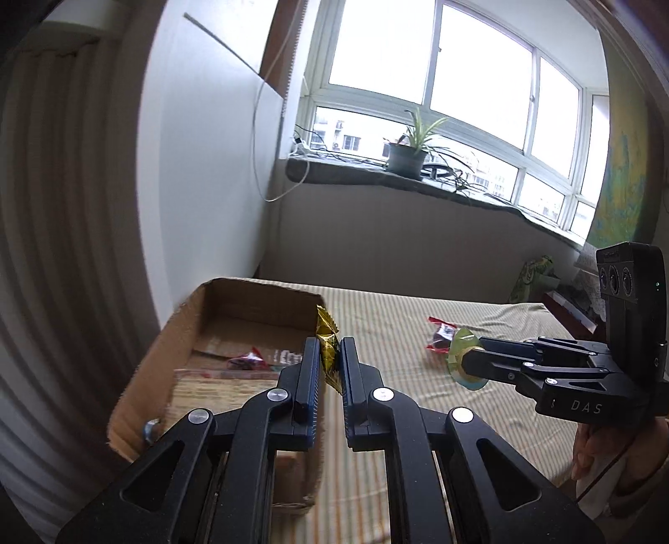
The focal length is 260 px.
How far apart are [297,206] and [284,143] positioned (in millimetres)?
226

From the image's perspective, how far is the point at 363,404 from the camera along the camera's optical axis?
7.2 cm

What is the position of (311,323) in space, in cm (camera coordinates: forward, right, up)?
(34.4, -2.5, -6.0)

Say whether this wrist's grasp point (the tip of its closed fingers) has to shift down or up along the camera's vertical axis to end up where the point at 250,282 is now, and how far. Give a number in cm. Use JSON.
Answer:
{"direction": "up", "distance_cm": 3.0}

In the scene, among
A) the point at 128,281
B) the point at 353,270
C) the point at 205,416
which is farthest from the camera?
the point at 353,270

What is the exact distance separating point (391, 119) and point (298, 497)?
1644mm

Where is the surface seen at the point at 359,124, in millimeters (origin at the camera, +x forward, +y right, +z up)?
(1321, 173, 910)

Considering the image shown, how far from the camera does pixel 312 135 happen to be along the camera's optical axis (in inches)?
53.13

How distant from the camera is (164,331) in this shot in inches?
8.58

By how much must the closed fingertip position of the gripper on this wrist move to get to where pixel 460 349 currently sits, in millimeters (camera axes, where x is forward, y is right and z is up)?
(21, 88, -12)

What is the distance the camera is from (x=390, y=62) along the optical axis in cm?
110.4

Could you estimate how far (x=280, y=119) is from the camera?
2.162 feet

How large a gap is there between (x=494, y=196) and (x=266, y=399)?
1.950 m

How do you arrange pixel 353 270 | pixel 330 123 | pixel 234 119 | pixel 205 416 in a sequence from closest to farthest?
pixel 205 416
pixel 234 119
pixel 353 270
pixel 330 123

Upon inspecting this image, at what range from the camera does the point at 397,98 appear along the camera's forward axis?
3.994 feet

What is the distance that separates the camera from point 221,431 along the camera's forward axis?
0.200 feet

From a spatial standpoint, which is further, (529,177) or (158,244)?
(529,177)

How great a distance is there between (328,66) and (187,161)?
139.6cm

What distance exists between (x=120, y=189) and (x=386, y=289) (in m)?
0.874

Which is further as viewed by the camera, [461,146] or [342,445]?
[461,146]

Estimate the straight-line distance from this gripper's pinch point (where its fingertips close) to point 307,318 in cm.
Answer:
21.3

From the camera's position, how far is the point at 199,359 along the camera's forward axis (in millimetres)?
266

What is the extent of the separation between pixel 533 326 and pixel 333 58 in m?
1.578

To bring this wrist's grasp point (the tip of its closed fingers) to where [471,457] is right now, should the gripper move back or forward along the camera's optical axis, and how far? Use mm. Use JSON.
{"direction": "back", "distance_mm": 86}

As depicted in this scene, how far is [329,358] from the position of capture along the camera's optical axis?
107mm

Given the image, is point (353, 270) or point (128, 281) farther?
point (353, 270)

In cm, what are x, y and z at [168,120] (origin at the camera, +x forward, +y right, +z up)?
(16.7, -14.7, 14.4)
